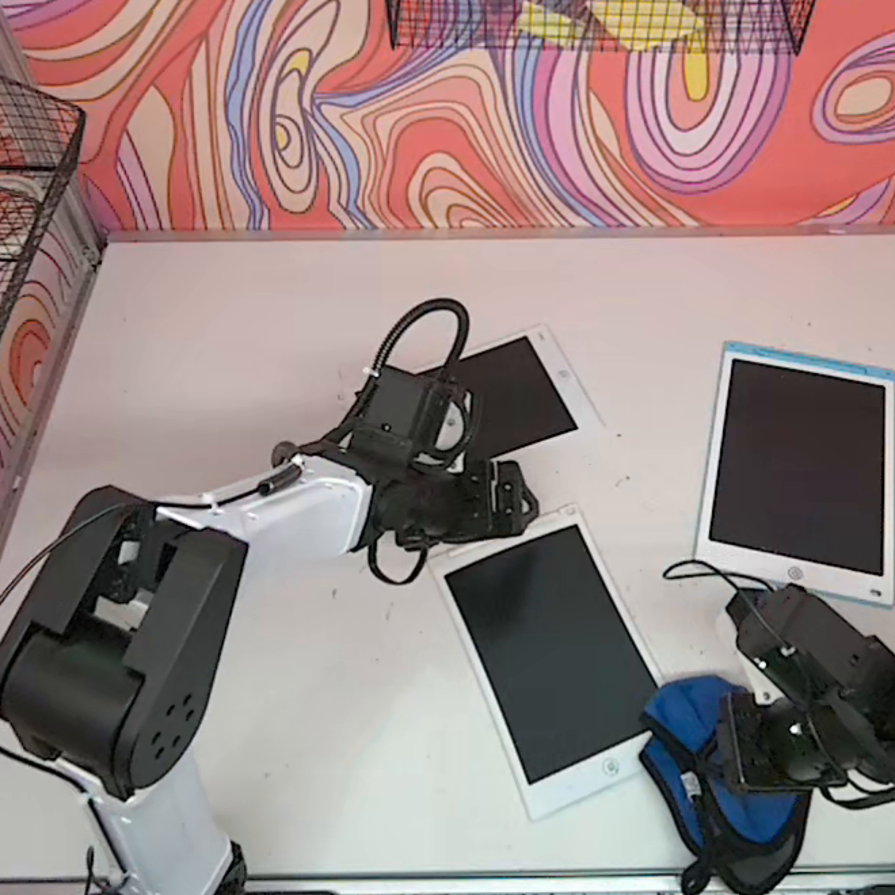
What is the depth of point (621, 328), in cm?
113.7
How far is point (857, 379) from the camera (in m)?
1.09
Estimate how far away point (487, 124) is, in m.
1.15
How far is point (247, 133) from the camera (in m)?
1.16
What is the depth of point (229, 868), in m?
0.66
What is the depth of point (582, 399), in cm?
107.4
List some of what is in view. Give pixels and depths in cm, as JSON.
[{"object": "yellow sticky notes", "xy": [638, 14], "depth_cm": 92.7}]
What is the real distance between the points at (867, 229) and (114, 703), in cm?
106.1
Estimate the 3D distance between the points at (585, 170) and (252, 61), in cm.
40.3
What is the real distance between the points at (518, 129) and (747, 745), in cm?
71.5
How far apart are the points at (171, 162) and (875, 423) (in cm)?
85.6
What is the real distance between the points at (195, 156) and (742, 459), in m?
0.72
